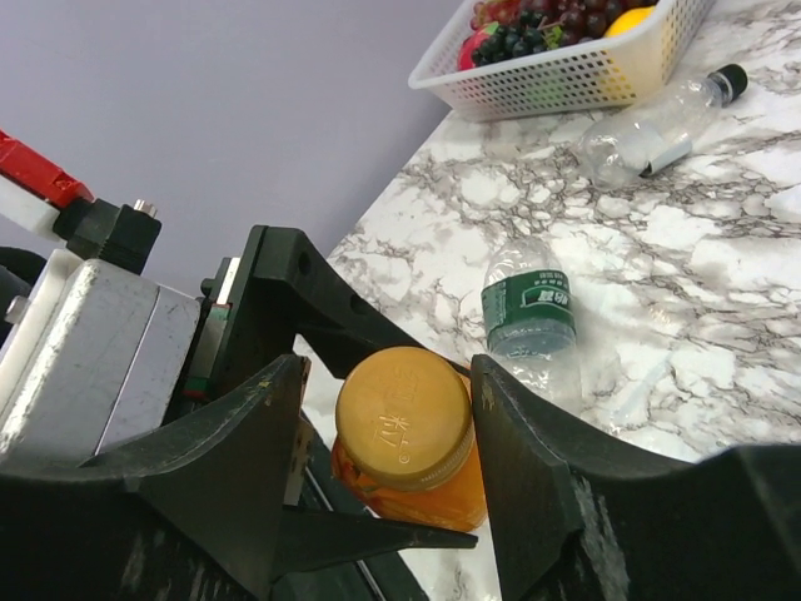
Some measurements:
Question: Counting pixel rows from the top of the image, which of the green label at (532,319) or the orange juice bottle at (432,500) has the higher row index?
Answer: the orange juice bottle

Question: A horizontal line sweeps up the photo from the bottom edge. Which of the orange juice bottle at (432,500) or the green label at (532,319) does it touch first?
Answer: the orange juice bottle

